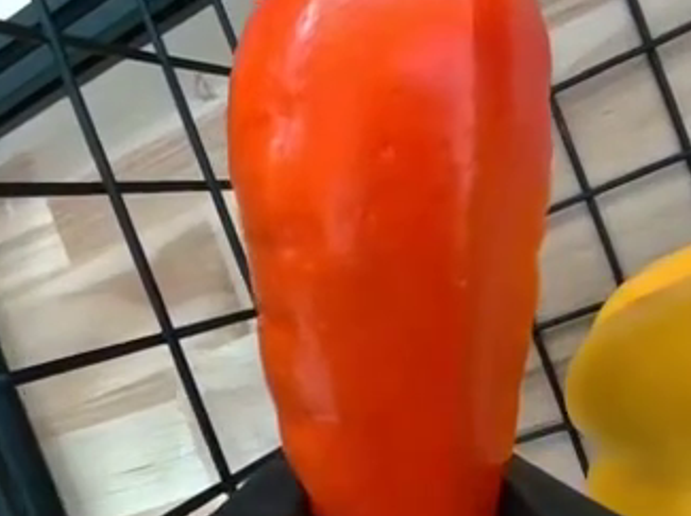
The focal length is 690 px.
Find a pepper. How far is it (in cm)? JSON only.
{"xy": [394, 58], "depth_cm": 6.8}
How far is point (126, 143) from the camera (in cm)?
22.6
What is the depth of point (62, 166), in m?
0.23
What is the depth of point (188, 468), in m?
0.24
